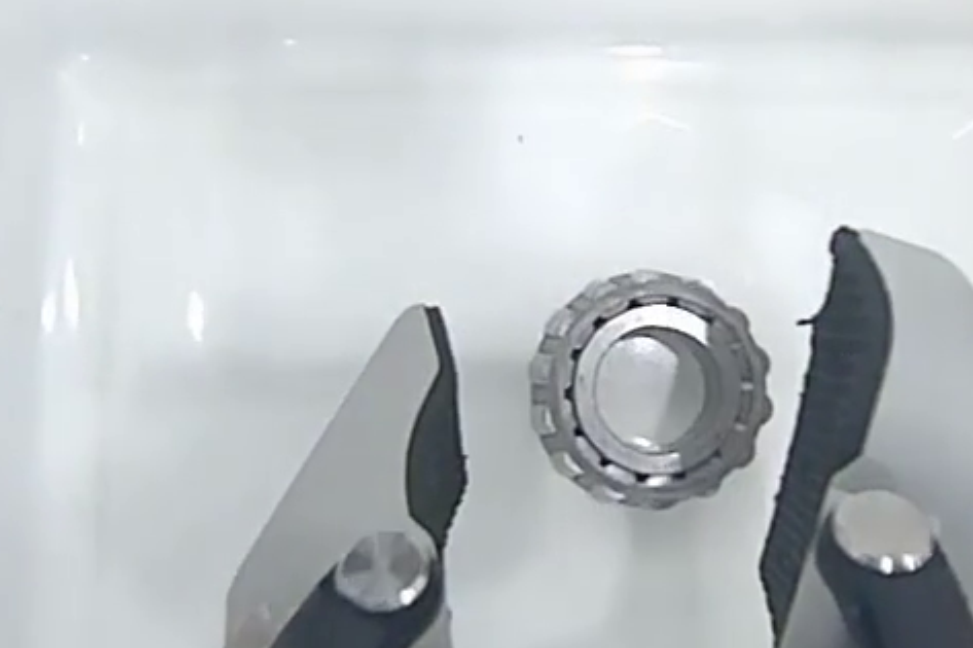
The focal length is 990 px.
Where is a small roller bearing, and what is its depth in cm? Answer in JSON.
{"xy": [649, 416], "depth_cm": 15.8}
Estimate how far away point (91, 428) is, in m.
0.16
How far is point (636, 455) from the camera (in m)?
0.16
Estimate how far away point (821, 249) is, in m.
0.17
